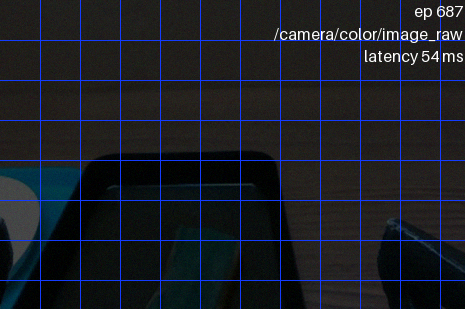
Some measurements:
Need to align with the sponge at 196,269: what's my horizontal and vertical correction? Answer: right by 0.1 inches, then down by 6.1 inches
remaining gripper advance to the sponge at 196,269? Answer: 5.1 inches
